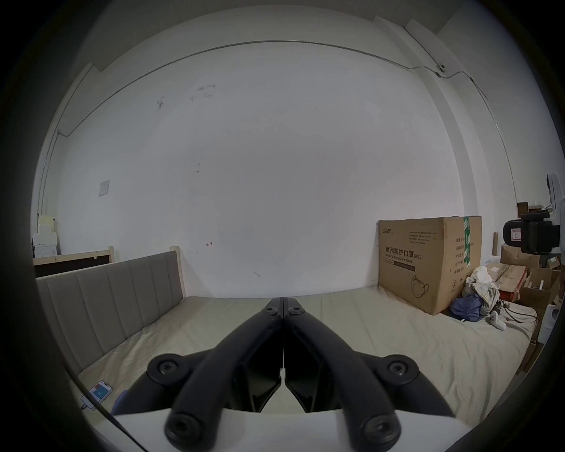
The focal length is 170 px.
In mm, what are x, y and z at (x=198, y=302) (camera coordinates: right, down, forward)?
(-584, 527, 985)

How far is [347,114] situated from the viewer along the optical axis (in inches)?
45.31

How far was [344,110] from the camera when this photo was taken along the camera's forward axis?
1150 millimetres

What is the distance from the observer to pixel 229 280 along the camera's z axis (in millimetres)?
1113

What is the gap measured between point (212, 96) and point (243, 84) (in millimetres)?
305

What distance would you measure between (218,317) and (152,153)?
144.3 centimetres

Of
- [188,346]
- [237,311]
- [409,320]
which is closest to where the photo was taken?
[188,346]

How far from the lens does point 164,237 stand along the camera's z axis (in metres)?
1.098

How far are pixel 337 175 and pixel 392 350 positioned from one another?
1111mm

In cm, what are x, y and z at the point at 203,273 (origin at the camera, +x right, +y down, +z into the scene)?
(-57.9, 34.2, 110.8)

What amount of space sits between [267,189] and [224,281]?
72.0 cm

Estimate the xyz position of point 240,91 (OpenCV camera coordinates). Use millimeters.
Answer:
(-373, -1196, 1128)

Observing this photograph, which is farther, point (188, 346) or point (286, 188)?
point (286, 188)

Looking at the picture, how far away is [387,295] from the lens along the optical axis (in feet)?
2.926

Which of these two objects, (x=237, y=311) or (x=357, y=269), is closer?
(x=237, y=311)

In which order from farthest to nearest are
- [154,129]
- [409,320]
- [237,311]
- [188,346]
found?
[154,129] > [237,311] > [409,320] > [188,346]

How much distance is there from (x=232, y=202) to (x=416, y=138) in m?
1.853

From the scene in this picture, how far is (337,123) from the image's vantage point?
1147mm

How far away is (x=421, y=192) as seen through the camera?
1.167 meters

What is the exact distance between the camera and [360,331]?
594 millimetres

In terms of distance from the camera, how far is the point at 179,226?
3.623ft

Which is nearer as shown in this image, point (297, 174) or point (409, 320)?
point (409, 320)

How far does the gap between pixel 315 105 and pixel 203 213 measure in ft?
4.095
